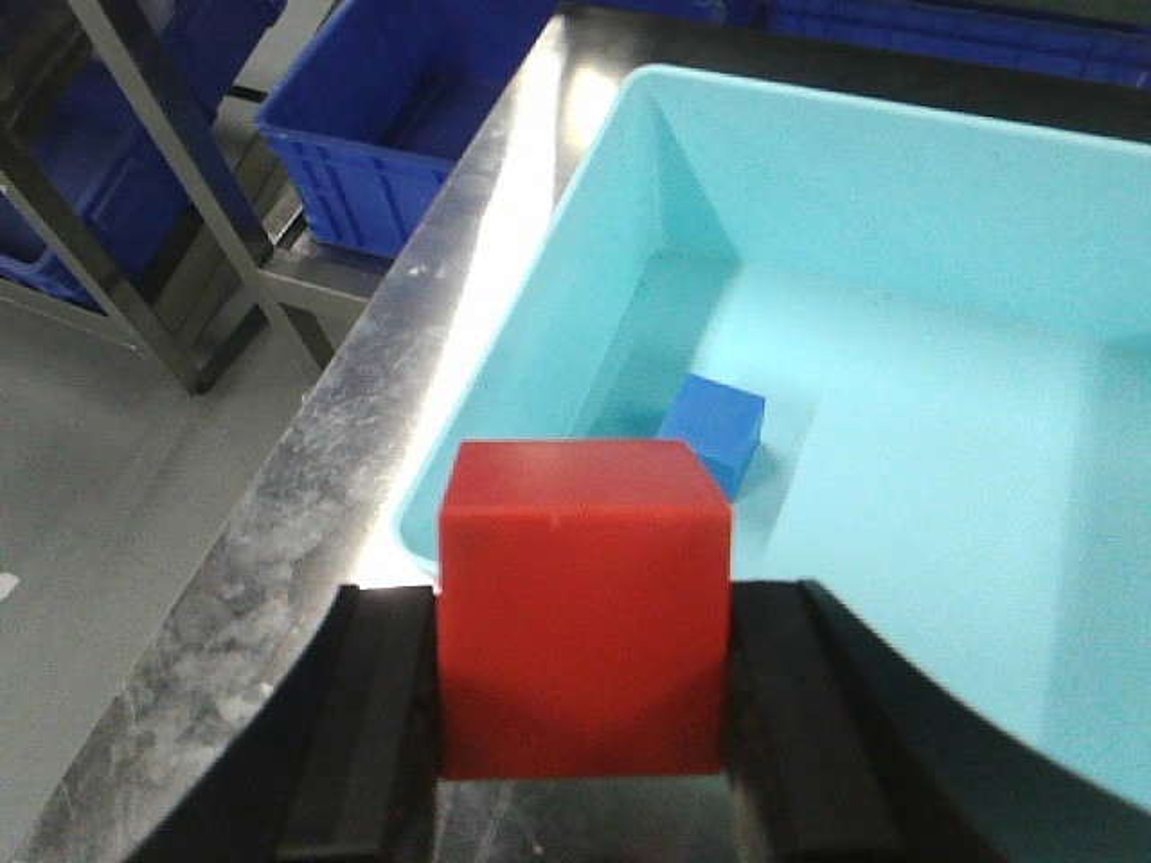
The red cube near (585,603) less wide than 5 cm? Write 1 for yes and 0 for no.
1
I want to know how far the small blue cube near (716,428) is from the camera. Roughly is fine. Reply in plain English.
Estimated at 35 cm.
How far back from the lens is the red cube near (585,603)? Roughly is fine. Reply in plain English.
Somewhere near 10 cm.
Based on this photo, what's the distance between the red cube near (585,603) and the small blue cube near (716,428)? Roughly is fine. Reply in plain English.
26 cm
